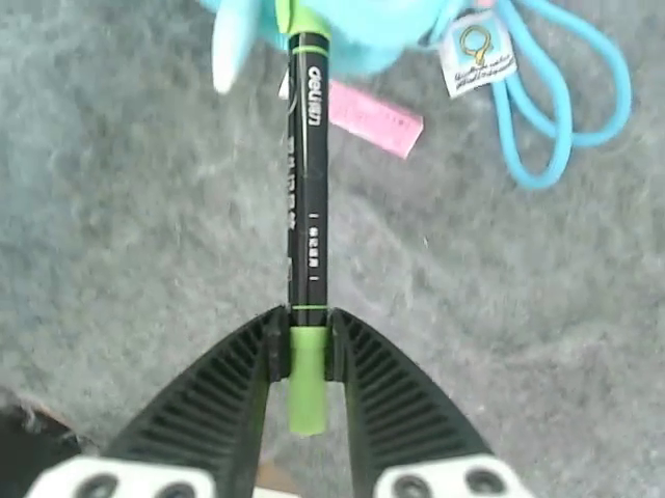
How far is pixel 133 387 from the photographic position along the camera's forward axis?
0.825 feet

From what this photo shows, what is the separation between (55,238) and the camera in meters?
0.223

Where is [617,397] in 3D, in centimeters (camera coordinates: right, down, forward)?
(15.6, 8.3, 25.4)

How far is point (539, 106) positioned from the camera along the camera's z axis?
0.205 metres

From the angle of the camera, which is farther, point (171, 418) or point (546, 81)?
point (546, 81)

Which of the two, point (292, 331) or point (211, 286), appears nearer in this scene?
point (292, 331)

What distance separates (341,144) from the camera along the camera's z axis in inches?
8.29

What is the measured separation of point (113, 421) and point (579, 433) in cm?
25.6

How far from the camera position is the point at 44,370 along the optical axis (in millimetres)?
247

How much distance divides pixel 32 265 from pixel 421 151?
191mm

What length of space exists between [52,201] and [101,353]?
81mm

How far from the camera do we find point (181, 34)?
19.6 centimetres

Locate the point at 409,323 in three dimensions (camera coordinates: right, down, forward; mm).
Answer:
(42, 41, 240)

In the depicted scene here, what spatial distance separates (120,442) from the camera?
0.082 meters

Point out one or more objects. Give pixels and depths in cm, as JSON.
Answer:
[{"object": "small tag", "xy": [479, 54], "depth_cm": 19.5}, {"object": "pink eraser", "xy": [374, 120], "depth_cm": 20.7}]

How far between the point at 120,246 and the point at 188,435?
0.162 metres

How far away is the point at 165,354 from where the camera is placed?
24.5 cm

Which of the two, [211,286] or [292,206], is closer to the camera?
[292,206]
